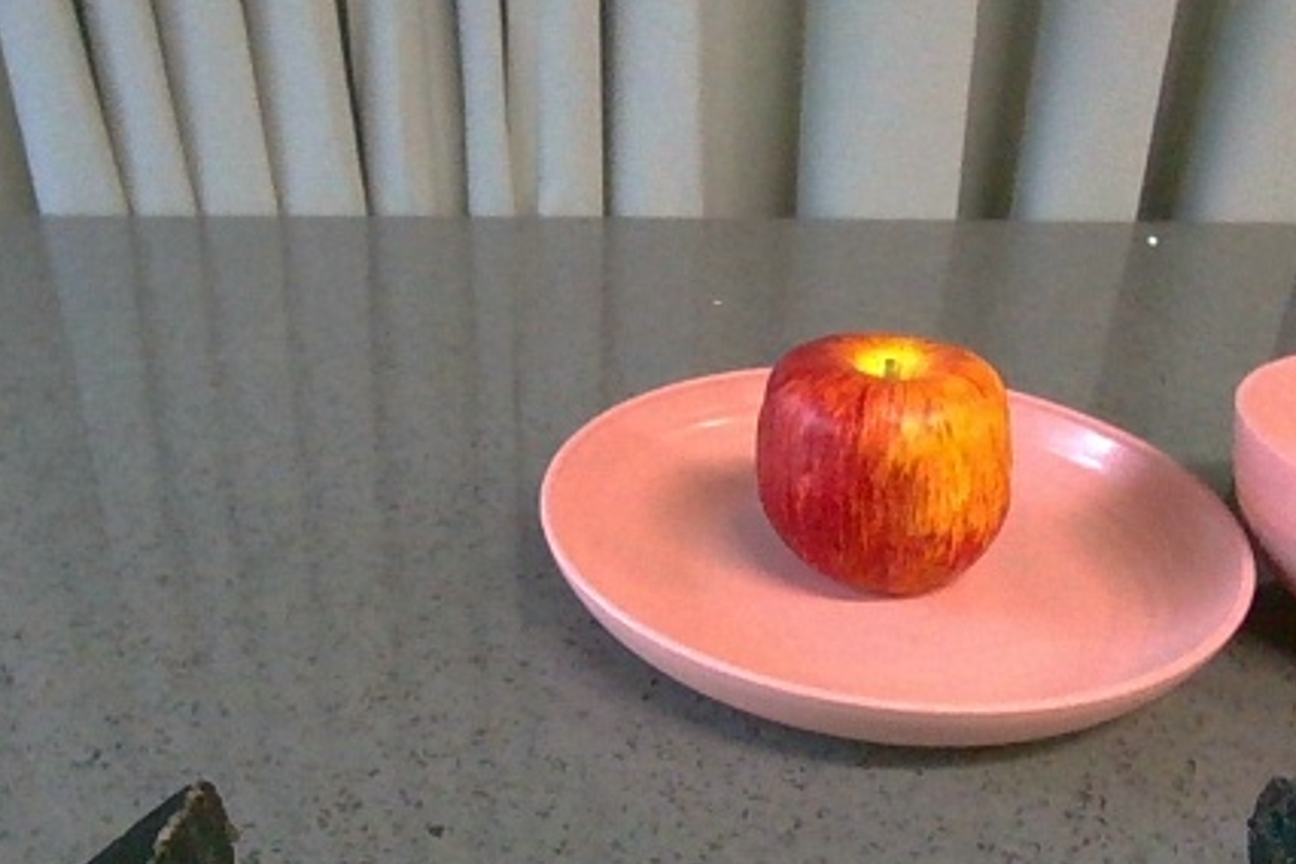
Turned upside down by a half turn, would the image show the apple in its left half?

Yes.

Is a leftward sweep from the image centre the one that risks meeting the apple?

No.

